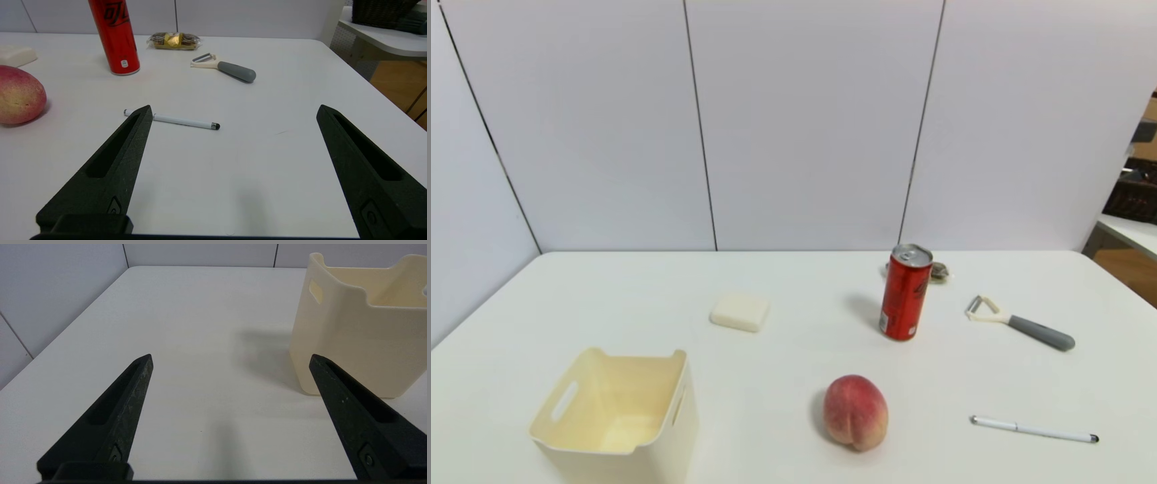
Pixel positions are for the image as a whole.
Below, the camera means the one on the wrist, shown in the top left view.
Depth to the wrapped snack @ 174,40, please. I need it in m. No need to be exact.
Around 0.51 m
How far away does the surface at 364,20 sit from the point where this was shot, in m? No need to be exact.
Around 0.72 m
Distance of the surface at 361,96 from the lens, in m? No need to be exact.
Around 0.36 m
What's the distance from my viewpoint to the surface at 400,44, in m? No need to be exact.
Around 0.58 m
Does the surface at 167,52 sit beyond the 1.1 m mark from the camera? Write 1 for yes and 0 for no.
0
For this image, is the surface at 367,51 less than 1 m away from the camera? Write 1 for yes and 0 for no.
1
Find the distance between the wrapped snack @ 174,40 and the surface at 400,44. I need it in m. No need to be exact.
Around 0.60 m
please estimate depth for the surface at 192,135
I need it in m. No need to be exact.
Around 0.28 m
